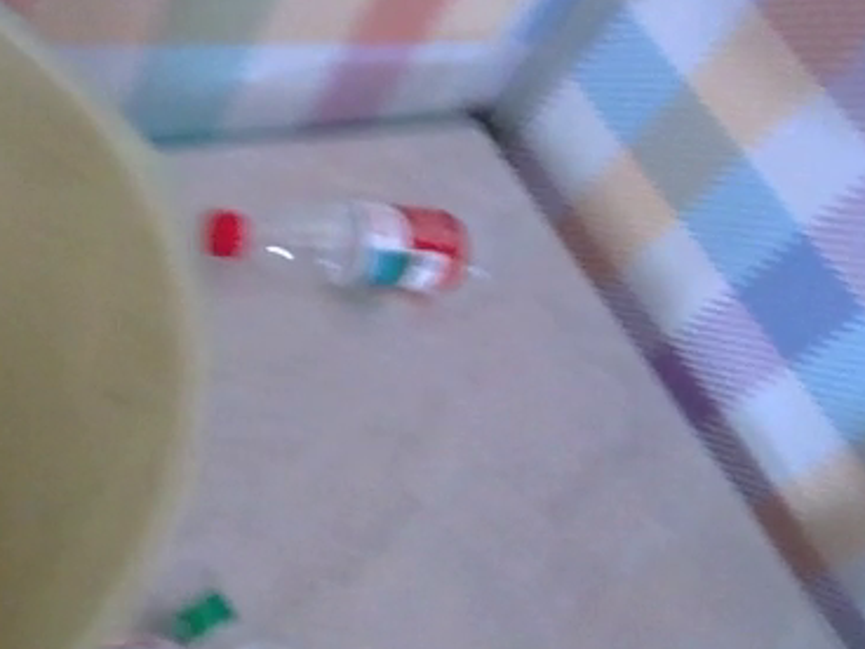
Told to pick the object farther right in the photo, which should the robot choose: the green cap at (x=208, y=610) or the bottle at (x=360, y=245)? Answer: the bottle
Suppose two grippers wait at opposite side edges of the image. Which one, right or left, has the shorter reach to the green cap at (x=208, y=610)? Answer: left
A caption banner slides in from one edge of the photo. From which edge, top or bottom, must it come to cover the green cap at (x=208, y=610) before the bottle at (x=360, y=245)? Answer: bottom
